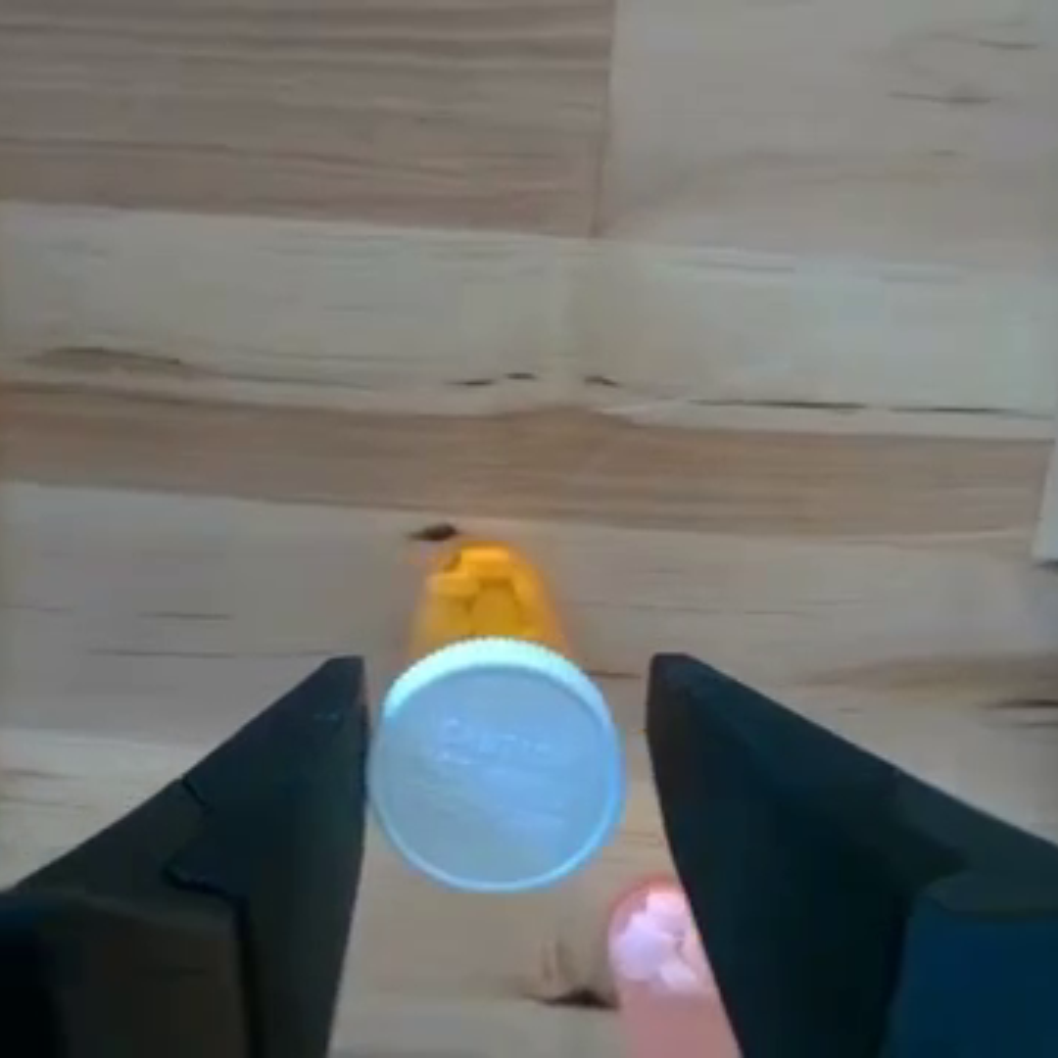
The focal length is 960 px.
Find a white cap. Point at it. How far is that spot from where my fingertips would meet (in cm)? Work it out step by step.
Where the fingertips would meet: pixel (524, 692), depth ≈ 10.9 cm
White cap: pixel (495, 759), depth ≈ 9.5 cm
Ahead = object depth − fingertip depth = 9.5 − 10.9 = -1.4 cm
Right of the fingertips ≈ -0.4 cm
Down from the fingertips ≈ 0.4 cm
Straight-line distance = √(ahead² + right² + down²) = √((-1.4)² + (-0.4)² + 0.4²) = 1.5 cm
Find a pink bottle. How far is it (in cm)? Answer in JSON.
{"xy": [671, 1012], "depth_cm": 17.2}
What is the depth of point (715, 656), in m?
0.158
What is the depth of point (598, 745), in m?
0.096
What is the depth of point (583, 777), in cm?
9.6
